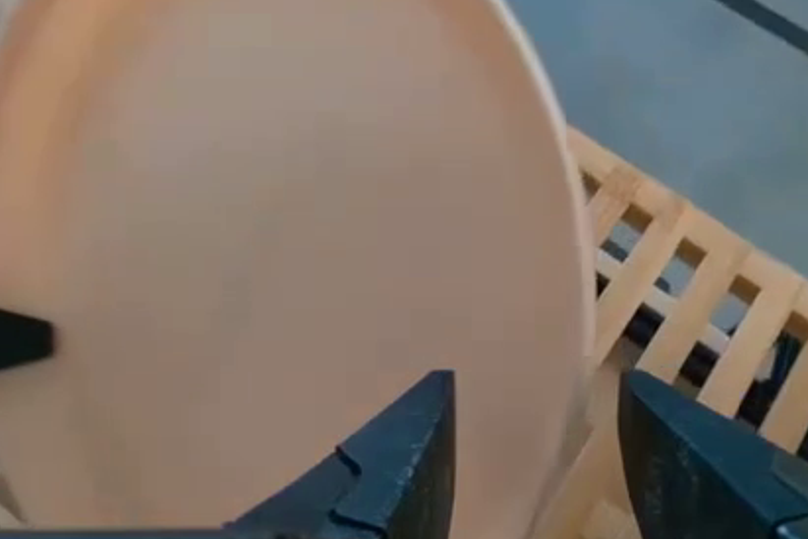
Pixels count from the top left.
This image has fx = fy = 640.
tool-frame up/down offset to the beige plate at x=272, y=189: 2.3 centimetres up
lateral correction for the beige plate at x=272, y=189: Left
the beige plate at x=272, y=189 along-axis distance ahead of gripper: 5.9 centimetres
